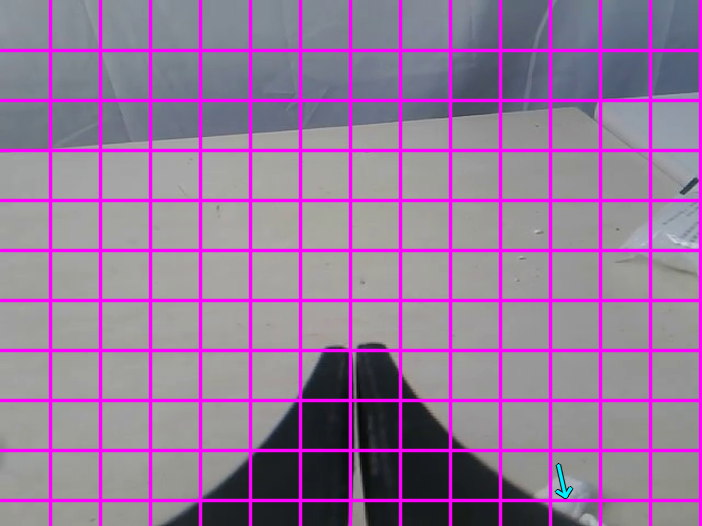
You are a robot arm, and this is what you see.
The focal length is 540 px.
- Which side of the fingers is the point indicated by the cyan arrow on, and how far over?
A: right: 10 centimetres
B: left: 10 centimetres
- A: right: 10 centimetres
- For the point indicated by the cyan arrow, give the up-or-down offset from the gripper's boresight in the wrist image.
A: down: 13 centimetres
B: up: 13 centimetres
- A: down: 13 centimetres
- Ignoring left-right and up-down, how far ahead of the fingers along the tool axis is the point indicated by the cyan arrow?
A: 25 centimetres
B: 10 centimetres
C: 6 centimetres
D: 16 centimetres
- B: 10 centimetres
